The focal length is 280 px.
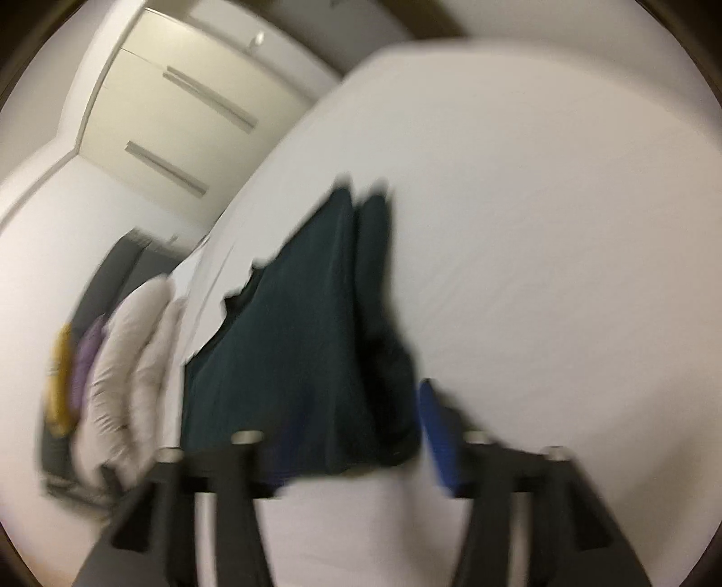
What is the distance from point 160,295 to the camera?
3.121ft

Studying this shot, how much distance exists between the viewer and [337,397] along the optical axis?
0.160 meters

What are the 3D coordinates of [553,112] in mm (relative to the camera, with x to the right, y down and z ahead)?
(153, -160, 136)

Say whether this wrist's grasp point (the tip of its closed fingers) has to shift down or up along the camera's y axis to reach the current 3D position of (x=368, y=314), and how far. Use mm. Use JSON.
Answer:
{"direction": "up", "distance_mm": 36}

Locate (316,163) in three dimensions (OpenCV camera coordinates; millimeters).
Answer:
(-93, -308, 508)

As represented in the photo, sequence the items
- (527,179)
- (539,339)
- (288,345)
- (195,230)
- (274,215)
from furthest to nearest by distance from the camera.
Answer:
(195,230) > (274,215) > (288,345) > (527,179) > (539,339)

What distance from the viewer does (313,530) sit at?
15.3 cm

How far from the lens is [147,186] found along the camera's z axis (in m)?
1.846

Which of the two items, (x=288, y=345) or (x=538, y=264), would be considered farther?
(x=288, y=345)

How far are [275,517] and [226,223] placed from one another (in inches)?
49.84

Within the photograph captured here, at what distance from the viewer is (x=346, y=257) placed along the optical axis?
21.2cm

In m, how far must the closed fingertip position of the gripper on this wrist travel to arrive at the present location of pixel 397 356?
0.040

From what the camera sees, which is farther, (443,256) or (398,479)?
(443,256)

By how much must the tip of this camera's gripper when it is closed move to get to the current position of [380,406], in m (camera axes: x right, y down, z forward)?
(0.010, 0.018, 0.026)

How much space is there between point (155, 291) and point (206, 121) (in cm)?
166.9

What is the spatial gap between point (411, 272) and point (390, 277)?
0.061 feet

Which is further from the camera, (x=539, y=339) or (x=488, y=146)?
(x=488, y=146)

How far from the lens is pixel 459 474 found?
0.213ft

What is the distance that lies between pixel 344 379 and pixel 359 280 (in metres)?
0.074

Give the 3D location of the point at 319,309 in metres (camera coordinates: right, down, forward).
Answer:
(-0.033, -0.003, 0.216)

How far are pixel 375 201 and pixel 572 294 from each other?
7.42 inches

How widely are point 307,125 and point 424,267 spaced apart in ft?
3.443

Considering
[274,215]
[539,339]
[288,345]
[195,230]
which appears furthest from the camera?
[195,230]

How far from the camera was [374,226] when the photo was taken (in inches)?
8.82

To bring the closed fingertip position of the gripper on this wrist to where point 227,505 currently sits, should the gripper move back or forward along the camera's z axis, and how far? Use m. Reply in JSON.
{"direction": "back", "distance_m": 0.080}

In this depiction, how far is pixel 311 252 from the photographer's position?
276mm

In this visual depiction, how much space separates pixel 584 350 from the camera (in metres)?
0.091
